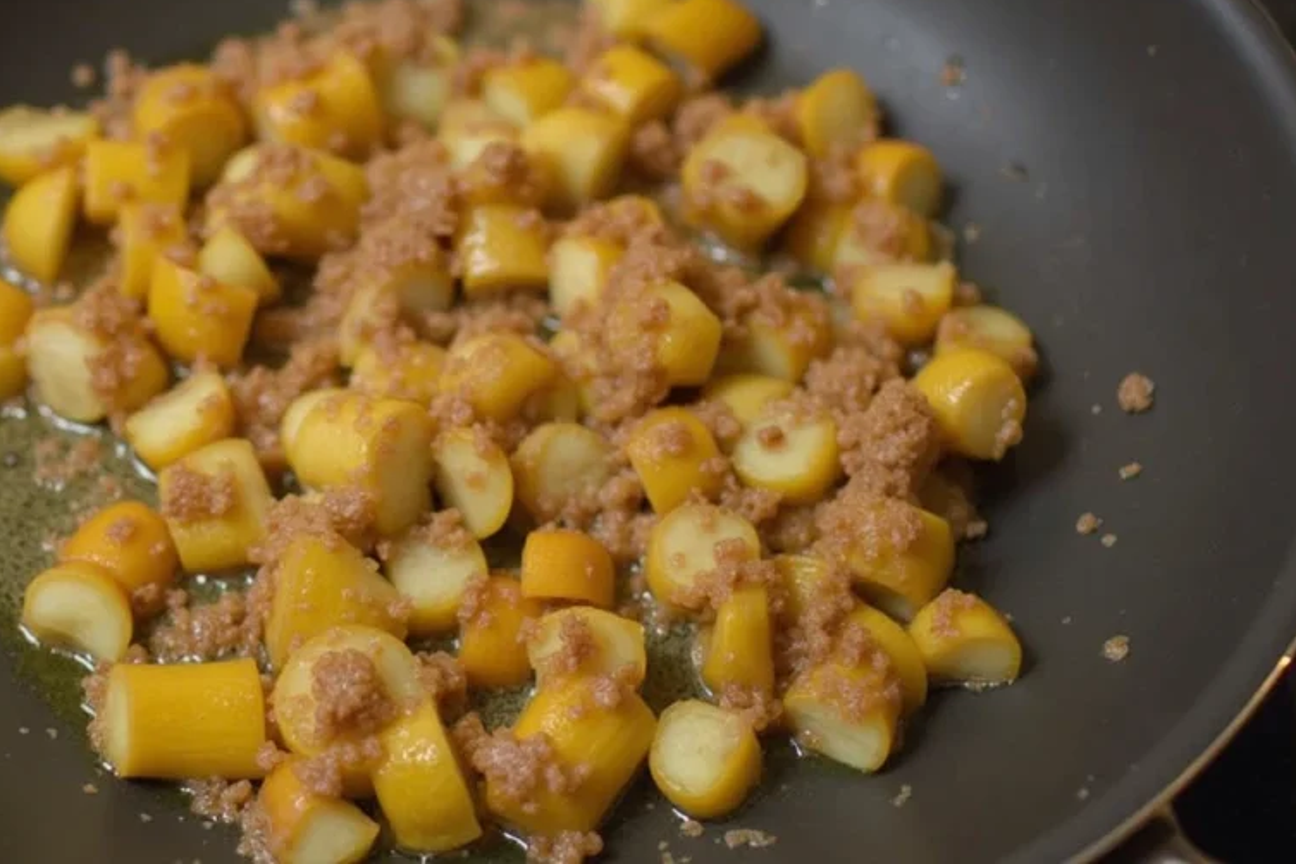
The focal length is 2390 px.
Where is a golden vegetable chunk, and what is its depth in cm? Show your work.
Pixel: (185, 720)
Opposite edges: (95, 722), (265, 718)
Apparent size = sqrt((265 - 95)^2 + (722 - 718)^2) = 170 px
True size: about 3.1 cm
Depth = focal length * true size / apparent size = 2390 * 3.1 / 170 = 43.6 cm
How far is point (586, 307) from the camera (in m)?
0.50
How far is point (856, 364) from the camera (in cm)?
48.9
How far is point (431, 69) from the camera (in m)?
0.55
